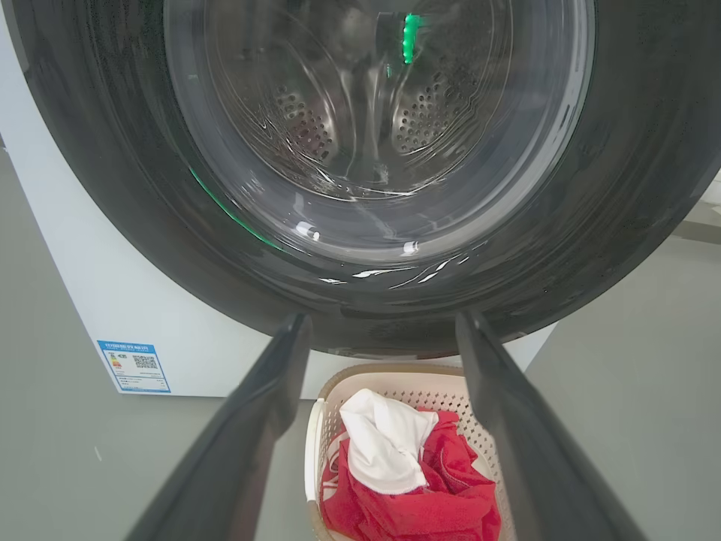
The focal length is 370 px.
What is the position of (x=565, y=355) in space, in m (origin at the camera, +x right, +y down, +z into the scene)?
(0.435, 0.182, 0.756)

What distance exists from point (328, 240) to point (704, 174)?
323 millimetres

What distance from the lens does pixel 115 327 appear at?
475mm

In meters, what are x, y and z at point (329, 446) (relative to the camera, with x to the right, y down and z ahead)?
(-0.036, 0.206, 0.437)

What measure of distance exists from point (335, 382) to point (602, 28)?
444mm

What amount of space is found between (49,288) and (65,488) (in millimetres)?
392

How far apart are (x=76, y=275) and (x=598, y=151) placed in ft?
1.787

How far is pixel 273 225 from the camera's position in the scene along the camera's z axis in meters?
0.378

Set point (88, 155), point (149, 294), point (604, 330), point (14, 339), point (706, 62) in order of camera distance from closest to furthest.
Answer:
point (706, 62)
point (88, 155)
point (149, 294)
point (14, 339)
point (604, 330)

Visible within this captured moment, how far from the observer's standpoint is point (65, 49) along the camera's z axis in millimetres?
255

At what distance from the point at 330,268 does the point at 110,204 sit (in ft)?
0.674

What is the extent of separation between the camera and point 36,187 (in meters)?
0.355

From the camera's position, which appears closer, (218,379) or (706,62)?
(706,62)

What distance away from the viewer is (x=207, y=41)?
0.302 metres

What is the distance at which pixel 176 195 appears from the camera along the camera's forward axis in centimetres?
33.2

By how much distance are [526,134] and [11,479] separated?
28.71 inches

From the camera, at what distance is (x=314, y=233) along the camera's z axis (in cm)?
39.4

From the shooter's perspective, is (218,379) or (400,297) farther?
(218,379)

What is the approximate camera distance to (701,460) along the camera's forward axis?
23.55 inches

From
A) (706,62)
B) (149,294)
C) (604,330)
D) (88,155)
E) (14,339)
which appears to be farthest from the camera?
(604,330)

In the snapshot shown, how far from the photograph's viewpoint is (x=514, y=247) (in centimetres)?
35.4

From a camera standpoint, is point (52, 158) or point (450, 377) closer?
point (52, 158)

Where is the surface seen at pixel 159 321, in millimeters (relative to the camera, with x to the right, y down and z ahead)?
(-250, 64, 472)
